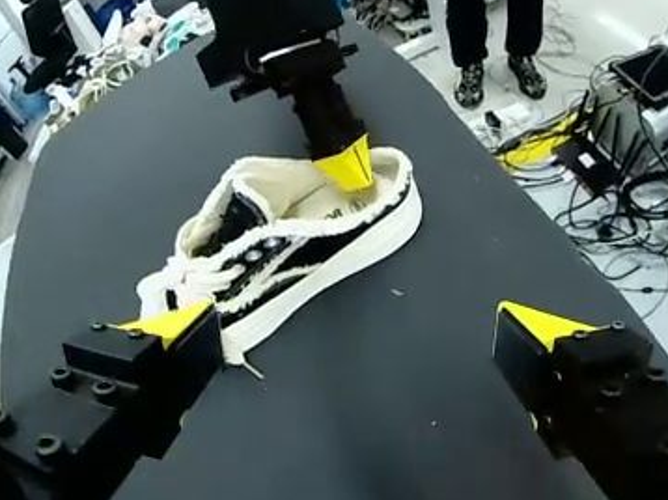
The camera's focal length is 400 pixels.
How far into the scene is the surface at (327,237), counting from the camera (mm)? Approx. 272 mm.
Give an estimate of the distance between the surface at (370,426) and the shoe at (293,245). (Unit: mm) Approx. 139 mm.
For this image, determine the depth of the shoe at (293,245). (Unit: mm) Approx. 259 mm.
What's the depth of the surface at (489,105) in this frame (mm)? Approx. 1319 mm.
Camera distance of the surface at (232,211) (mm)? Approx. 263 mm.
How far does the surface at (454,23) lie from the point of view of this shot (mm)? Approx. 1164 mm.
